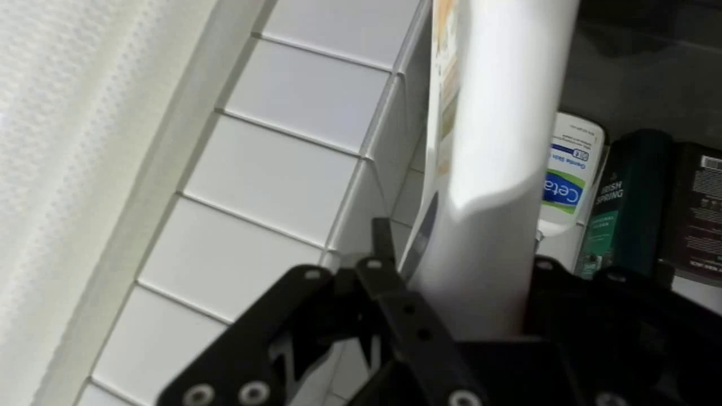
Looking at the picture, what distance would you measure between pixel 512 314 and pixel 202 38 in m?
0.292

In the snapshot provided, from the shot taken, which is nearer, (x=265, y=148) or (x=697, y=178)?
(x=265, y=148)

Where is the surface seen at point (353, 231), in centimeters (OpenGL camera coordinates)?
(-0.6, -2.2, -32.5)

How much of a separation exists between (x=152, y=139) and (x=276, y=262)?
12.5 cm

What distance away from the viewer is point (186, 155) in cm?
32.2

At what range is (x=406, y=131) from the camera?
39.6 cm

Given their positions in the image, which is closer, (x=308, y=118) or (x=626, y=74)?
(x=308, y=118)

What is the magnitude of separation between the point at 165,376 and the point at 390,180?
24.4 centimetres

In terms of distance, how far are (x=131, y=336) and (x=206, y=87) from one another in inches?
7.61

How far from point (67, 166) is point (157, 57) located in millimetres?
94

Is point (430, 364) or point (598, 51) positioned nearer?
point (430, 364)

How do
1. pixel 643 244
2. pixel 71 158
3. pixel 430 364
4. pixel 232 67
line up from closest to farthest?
pixel 430 364 < pixel 71 158 < pixel 232 67 < pixel 643 244

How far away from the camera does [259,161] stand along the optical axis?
313 mm

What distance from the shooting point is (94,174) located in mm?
279

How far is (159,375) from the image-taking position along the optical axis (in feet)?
0.950

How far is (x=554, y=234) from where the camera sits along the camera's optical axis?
0.453 metres

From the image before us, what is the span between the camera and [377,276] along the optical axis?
121 millimetres

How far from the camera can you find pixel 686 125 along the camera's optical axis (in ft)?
1.343

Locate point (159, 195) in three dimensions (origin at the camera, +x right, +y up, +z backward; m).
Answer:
(-0.153, 0.006, -0.313)

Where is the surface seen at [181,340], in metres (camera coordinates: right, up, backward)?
(-0.127, -0.098, -0.292)

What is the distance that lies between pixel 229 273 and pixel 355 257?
0.102 m

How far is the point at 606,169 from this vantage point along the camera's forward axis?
0.475 m

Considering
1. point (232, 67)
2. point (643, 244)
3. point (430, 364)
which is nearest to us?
point (430, 364)
